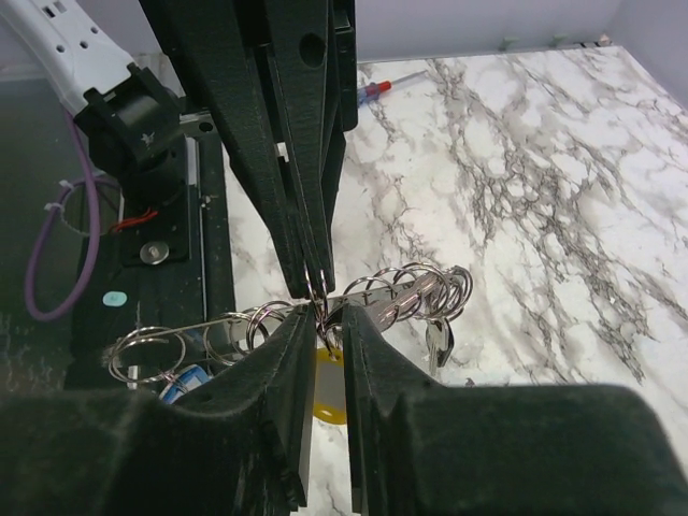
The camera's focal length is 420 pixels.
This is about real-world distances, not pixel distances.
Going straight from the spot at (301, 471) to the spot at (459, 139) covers 0.553 m.
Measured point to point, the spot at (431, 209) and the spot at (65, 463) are 0.503 m apart.
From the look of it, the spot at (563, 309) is 0.447 m from the camera.
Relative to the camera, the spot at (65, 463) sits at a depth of 0.030 m.
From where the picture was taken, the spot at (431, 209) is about 0.512 m away.
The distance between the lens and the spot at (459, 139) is 0.583 m.
